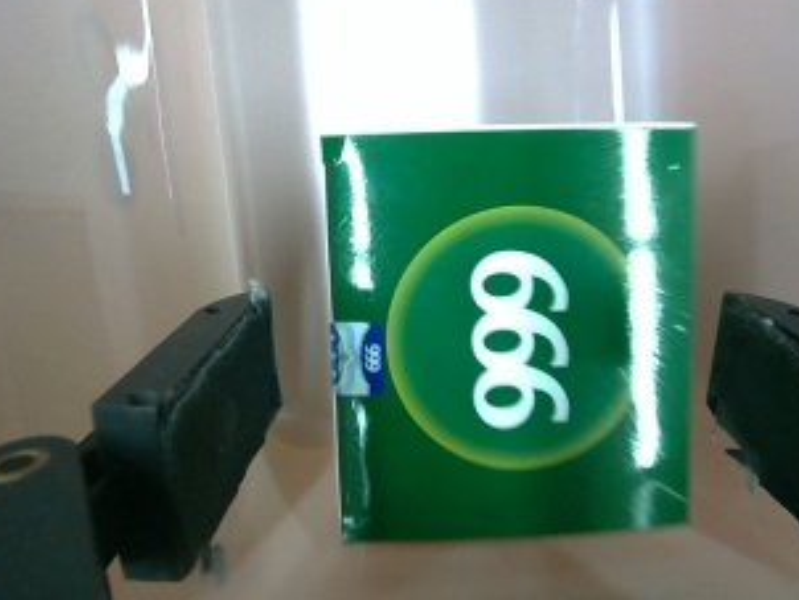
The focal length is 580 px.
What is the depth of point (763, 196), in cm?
19.4
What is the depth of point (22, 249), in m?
0.187
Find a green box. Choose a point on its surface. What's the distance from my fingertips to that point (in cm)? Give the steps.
Where the fingertips would meet: at (486, 315), depth ≈ 11.2 cm
Green box: at (514, 233), depth ≈ 11.8 cm
Ahead = object depth - fingertip depth = 11.8 - 11.2 = 0.6 cm
Right of the fingertips ≈ 0.6 cm
Down from the fingertips ≈ -1.6 cm
Total distance = sqrt(ahead^2 + right^2 + down^2) = sqrt(0.6^2 + 0.6^2 + (-1.6)^2) = 1.8 cm
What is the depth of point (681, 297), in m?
0.112
